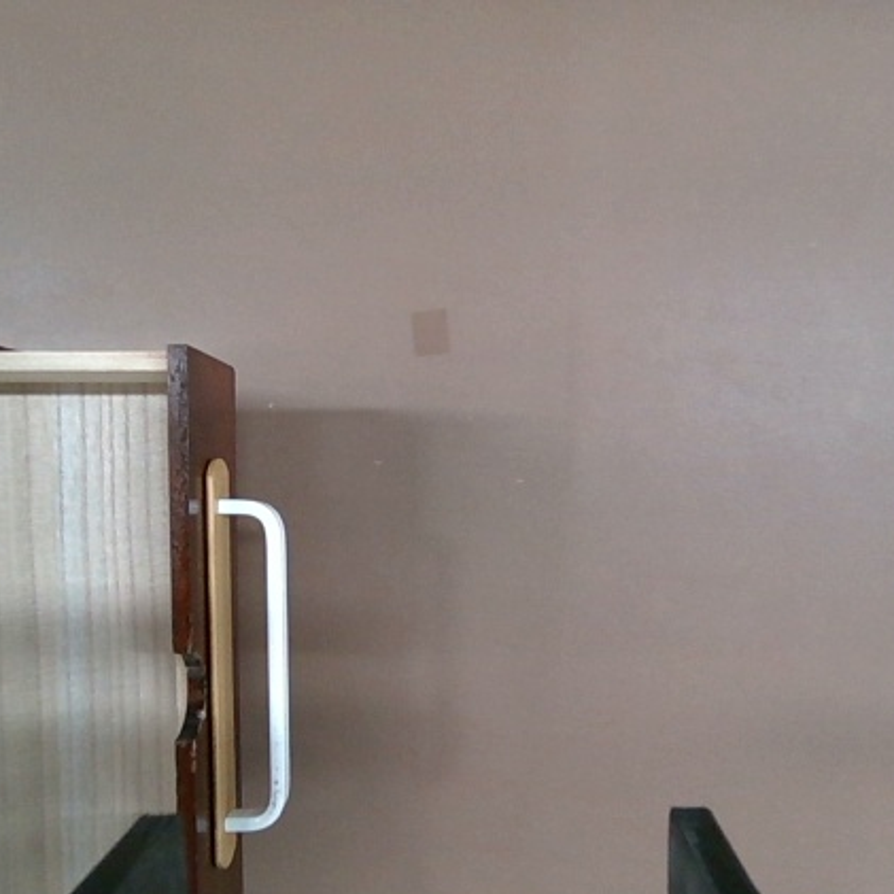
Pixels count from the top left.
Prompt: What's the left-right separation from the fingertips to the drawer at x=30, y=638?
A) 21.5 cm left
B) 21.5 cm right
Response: A) 21.5 cm left

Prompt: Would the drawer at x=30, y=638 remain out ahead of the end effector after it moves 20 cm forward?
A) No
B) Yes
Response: B) Yes

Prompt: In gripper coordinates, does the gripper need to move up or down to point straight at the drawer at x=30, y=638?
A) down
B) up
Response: A) down

